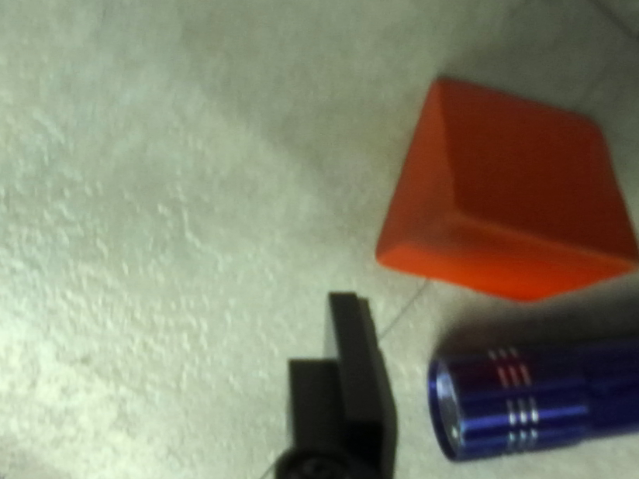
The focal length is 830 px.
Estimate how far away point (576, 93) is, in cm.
18.2
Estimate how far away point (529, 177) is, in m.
0.163
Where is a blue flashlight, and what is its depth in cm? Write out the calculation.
Location: (628, 385)
Edge pixels: (622, 335), (636, 431)
Size in pixels = sqrt((636 - 622)^2 + (431 - 335)^2) = 97 px
True size: about 2.2 cm
Distance = focal length * true size / size in pixels = 830 * 2.2 / 97 = 18.8 cm
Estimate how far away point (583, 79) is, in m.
0.181
